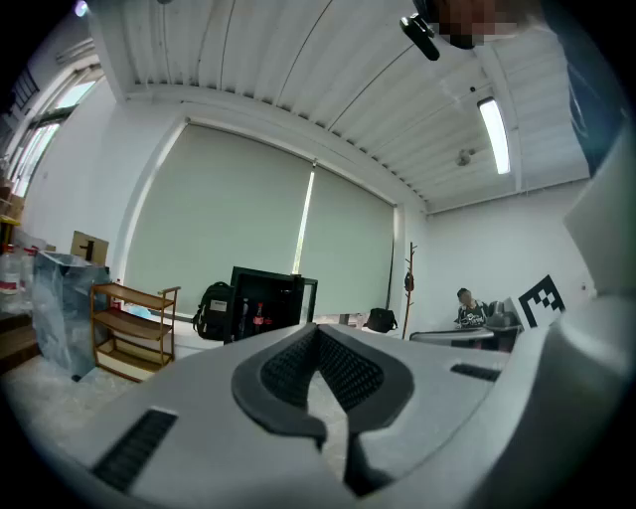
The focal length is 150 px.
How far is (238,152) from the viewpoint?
1411 mm

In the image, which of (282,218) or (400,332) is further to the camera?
(400,332)

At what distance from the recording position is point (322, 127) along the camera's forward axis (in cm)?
162.8

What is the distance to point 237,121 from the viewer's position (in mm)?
1279

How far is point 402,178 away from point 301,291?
2688 mm

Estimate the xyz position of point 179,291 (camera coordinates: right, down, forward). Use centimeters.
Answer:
(-126.1, 36.3, 107.0)

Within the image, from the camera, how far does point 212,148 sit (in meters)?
1.26

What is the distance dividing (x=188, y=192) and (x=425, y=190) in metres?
3.68

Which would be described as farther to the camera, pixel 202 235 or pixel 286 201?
pixel 286 201

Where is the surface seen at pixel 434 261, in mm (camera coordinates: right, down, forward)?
(2414, 198, 2608)

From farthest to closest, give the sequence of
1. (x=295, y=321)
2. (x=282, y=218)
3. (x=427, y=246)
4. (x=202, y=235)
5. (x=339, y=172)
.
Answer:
(x=427, y=246)
(x=339, y=172)
(x=282, y=218)
(x=202, y=235)
(x=295, y=321)

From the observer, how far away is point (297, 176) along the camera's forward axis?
68.53 inches

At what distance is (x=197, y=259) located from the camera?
1.18 m

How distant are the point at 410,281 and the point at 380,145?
1973mm

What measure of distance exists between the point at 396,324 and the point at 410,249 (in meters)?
1.18

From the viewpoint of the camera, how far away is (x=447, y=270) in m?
2.35

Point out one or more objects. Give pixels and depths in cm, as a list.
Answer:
- soda bottle (259, 319): 84.2 cm

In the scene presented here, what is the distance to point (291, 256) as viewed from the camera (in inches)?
64.20
